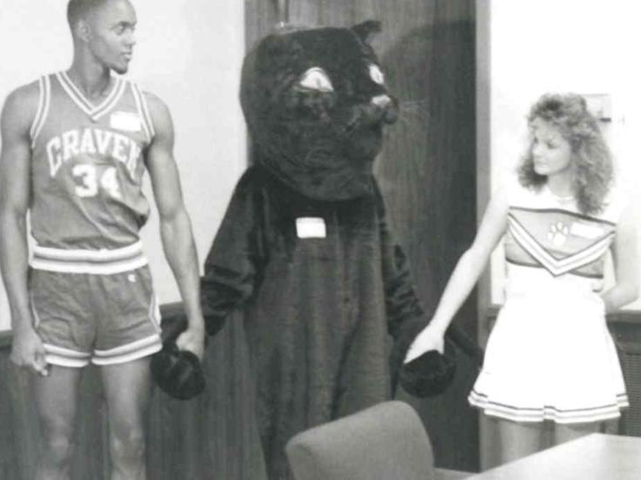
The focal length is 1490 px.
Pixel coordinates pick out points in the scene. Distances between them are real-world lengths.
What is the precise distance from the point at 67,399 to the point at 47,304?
9.7 inches

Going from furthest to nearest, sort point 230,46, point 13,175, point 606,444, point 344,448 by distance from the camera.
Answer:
point 230,46, point 13,175, point 606,444, point 344,448

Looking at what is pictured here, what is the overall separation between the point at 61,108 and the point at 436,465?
2.80m

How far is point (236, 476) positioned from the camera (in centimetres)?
524

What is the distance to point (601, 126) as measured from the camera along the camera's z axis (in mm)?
4828

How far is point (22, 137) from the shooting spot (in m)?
3.62

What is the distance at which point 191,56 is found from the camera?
16.4ft

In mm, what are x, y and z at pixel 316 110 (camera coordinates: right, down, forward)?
(-10, -343, 3953)

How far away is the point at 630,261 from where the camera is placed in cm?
415

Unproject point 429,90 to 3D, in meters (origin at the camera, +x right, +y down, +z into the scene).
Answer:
(0.42, -0.57, 5.74)

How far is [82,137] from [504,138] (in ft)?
6.10

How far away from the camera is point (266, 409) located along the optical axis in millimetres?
4068

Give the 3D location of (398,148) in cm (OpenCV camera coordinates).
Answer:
(29, -34, 562)

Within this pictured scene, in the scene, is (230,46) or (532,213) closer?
(532,213)

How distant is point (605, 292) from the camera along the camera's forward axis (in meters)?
4.23

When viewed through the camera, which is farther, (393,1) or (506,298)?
(393,1)

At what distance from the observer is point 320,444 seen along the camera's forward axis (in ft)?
7.75

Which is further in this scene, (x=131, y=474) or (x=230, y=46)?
(x=230, y=46)

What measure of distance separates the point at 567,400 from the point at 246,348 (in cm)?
155

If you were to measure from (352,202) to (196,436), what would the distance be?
1.39 metres

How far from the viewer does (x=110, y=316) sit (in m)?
3.66

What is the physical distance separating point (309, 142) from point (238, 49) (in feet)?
4.34

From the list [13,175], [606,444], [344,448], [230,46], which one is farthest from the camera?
[230,46]
